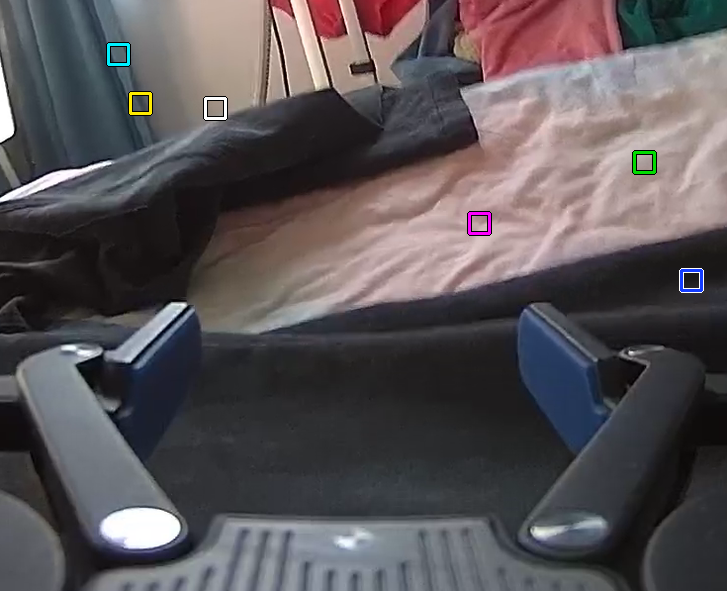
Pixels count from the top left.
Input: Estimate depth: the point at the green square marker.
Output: I'd say 521 millimeters.
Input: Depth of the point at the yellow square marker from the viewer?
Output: About 1868 millimeters from the camera.
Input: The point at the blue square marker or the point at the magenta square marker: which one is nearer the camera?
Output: Going with the point at the blue square marker.
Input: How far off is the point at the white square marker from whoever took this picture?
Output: It's roughly 1909 millimeters from the lens.
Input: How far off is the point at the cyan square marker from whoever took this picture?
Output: Depth: 1793 millimeters.
